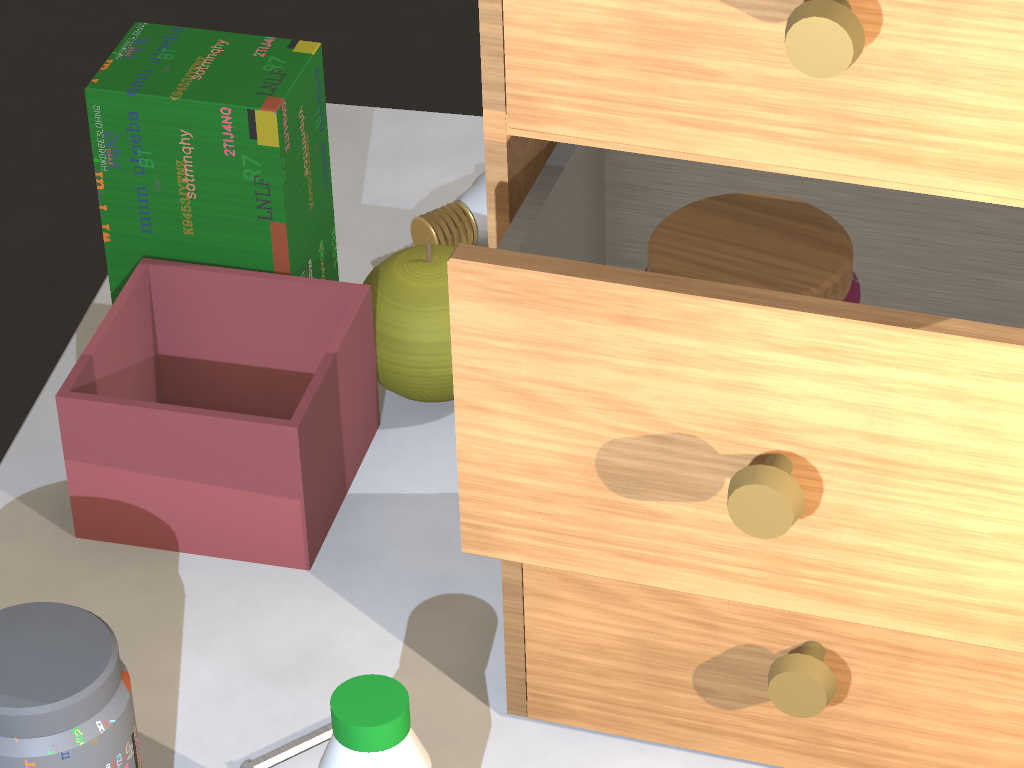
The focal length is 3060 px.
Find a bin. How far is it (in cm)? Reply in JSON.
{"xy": [214, 455], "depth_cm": 137.9}
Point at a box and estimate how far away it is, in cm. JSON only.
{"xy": [213, 153], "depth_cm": 143.3}
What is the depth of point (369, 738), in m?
1.152
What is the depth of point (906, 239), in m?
1.216
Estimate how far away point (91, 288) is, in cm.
326.6
